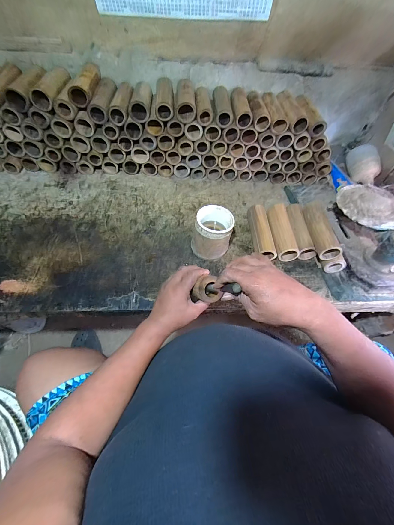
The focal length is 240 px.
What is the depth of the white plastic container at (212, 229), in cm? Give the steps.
Endpoints: (212, 204), (212, 260)
Physical size ≈ 15.2 cm
Size in the image = 260 − 204 = 56 px
Depth = focal length × physical size ÷ size in the image = 240 × 15.2 ÷ 56 = 65.1 cm
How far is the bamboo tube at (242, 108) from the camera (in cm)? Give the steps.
Endpoints: (237, 87), (246, 128)
Physical size ≈ 13.3 cm
Size in the image = √((246 − 237)² + (128 − 87)²) = 42 px
Depth = focal length × physical size ÷ size in the image = 240 × 13.3 ÷ 42 = 76.0 cm
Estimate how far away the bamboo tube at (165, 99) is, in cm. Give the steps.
Endpoints: (164, 77), (164, 121)
Physical size ≈ 13.7 cm
Size in the image = 121 − 77 = 44 px
Depth = focal length × physical size ÷ size in the image = 240 × 13.7 ÷ 44 = 74.7 cm
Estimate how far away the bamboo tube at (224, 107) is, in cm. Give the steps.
Endpoints: (219, 86), (225, 127)
Physical size ≈ 13.3 cm
Size in the image = √((225 − 219)² + (127 − 86)²) = 41 px
Depth = focal length × physical size ÷ size in the image = 240 × 13.3 ÷ 41 = 77.9 cm
